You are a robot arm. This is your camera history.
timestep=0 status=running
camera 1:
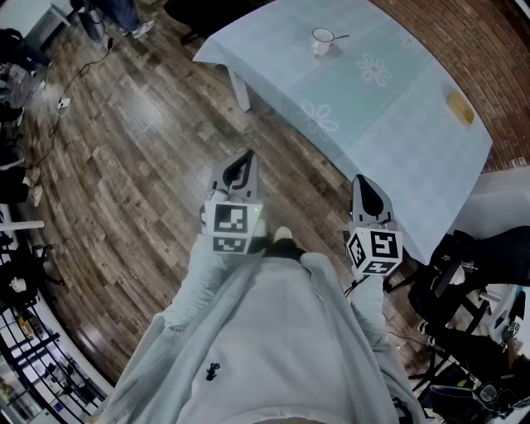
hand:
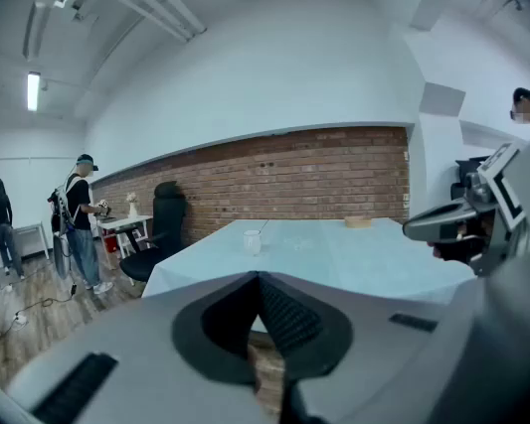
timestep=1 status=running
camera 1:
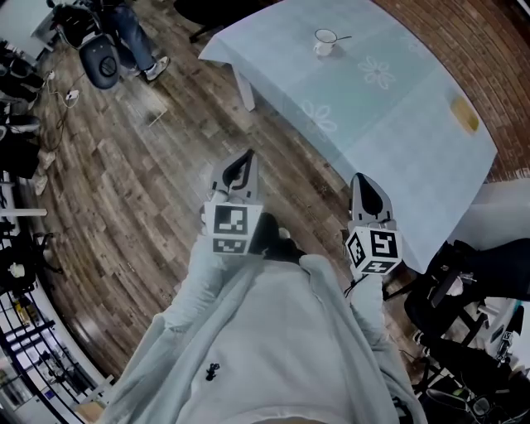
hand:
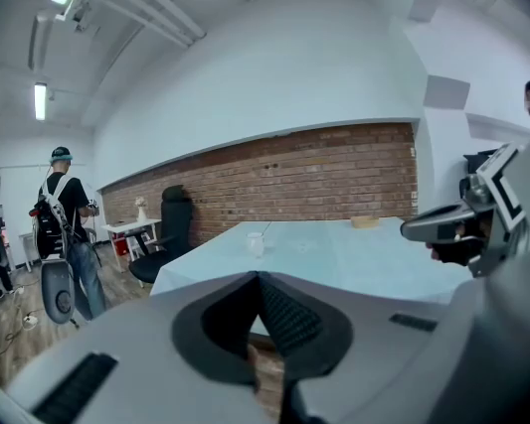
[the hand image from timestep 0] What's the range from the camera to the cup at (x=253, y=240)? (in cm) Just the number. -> 61.2
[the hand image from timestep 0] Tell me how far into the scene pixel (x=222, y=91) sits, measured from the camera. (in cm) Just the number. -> 95.8
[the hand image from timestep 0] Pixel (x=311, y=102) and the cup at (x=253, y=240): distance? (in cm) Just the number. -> 93.4
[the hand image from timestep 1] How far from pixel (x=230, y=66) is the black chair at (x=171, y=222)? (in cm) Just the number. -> 159.4
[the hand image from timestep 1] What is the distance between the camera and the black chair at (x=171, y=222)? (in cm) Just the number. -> 140.5
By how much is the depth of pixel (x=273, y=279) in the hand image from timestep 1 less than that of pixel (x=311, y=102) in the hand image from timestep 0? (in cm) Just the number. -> 72.2
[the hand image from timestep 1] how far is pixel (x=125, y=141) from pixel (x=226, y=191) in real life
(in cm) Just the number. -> 194.3
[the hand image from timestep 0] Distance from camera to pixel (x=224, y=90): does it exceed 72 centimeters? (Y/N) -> Y
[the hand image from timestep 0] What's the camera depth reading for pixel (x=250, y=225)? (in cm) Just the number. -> 106.1
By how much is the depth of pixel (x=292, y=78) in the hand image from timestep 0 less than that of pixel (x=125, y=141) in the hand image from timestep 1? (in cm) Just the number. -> 77.3
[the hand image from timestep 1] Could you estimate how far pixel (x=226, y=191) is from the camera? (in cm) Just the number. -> 130.1
